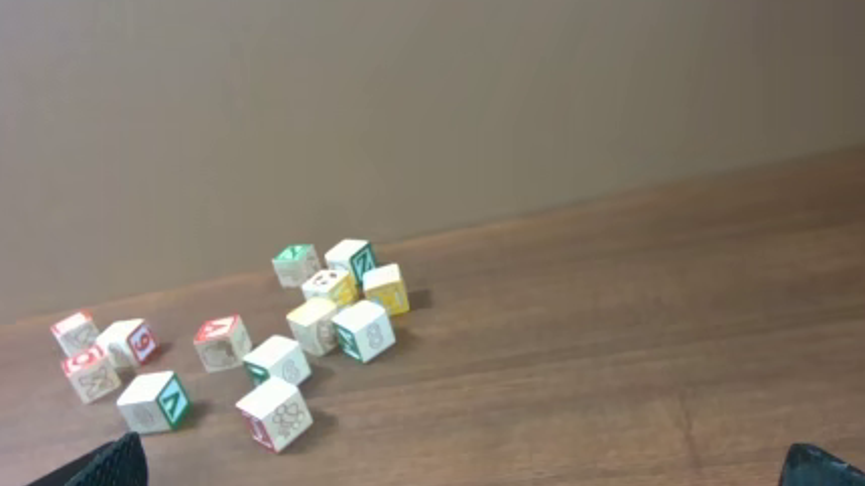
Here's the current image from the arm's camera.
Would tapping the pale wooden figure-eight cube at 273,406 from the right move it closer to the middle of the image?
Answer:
no
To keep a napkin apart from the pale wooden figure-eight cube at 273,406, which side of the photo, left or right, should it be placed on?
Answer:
right
